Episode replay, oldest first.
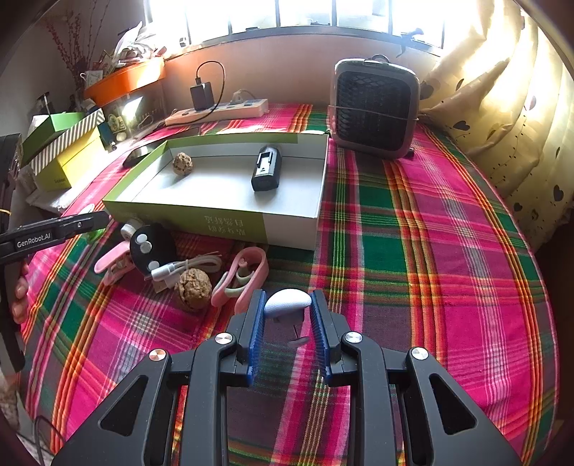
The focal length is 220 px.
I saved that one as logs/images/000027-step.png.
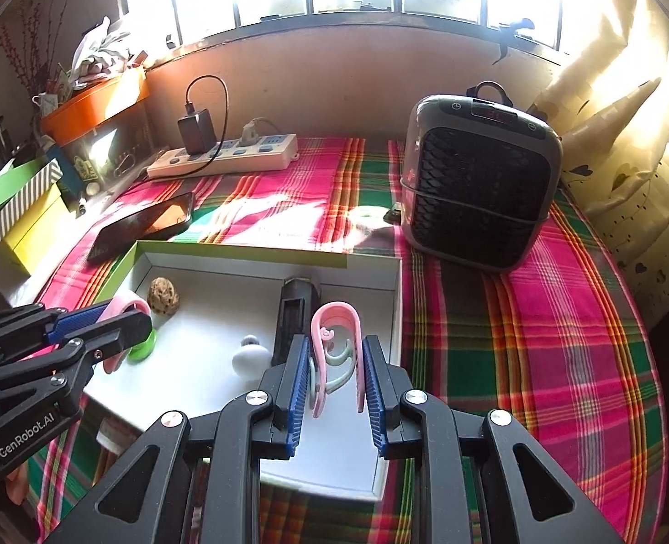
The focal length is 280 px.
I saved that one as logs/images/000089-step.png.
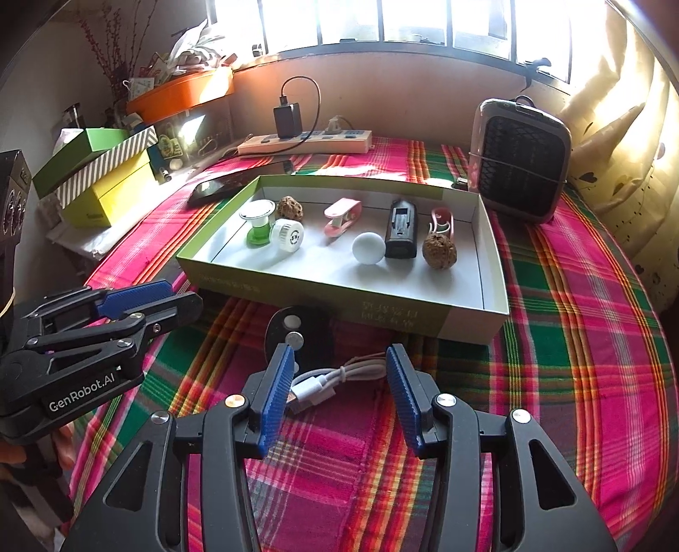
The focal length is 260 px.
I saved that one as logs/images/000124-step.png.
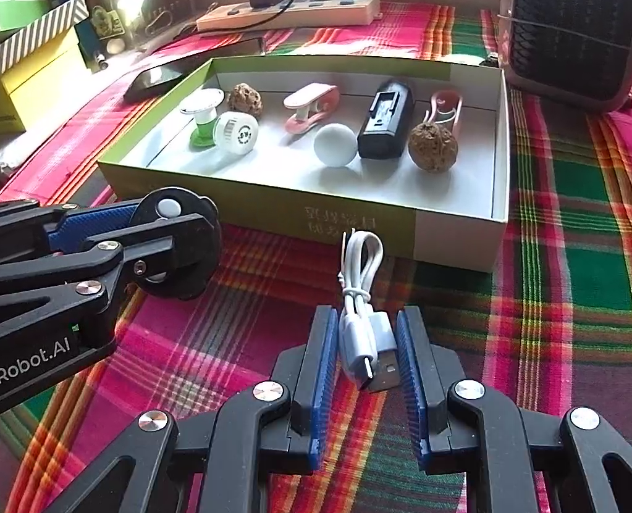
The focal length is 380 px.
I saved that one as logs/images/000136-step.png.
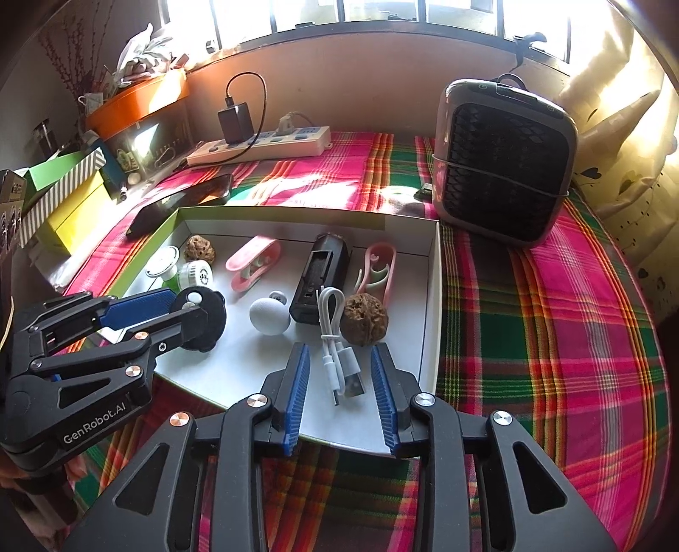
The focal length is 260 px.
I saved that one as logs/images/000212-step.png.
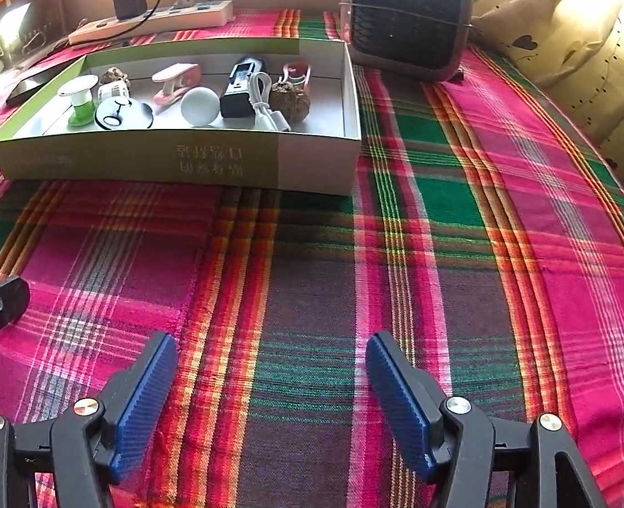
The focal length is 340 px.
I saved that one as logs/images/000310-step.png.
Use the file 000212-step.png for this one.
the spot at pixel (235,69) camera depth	37.8 centimetres
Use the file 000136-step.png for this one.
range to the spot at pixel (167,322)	17.7 centimetres
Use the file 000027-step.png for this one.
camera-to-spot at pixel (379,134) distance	23.9 centimetres
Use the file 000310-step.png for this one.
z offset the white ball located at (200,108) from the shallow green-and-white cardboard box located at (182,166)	3.4 centimetres
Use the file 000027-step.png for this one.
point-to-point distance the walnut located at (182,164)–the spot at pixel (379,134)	25.1 centimetres
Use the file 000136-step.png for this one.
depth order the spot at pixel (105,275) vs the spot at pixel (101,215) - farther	the spot at pixel (101,215)
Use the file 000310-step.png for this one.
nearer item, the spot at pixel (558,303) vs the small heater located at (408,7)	the spot at pixel (558,303)
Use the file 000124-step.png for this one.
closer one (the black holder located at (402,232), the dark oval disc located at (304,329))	the dark oval disc
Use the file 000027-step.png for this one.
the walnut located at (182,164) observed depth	24.3 centimetres
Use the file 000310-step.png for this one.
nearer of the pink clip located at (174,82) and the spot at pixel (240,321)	the spot at pixel (240,321)
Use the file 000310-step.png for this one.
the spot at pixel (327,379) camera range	11.9 centimetres
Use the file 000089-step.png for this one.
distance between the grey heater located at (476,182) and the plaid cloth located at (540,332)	12.7 centimetres
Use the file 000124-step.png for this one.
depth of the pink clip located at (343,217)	23.6 centimetres
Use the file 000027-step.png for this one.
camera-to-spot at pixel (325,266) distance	16.3 centimetres
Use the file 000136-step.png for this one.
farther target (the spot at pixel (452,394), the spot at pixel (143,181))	the spot at pixel (143,181)
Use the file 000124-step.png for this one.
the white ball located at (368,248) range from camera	19.8 centimetres
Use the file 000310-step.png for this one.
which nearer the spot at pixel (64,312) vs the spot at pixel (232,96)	the spot at pixel (64,312)
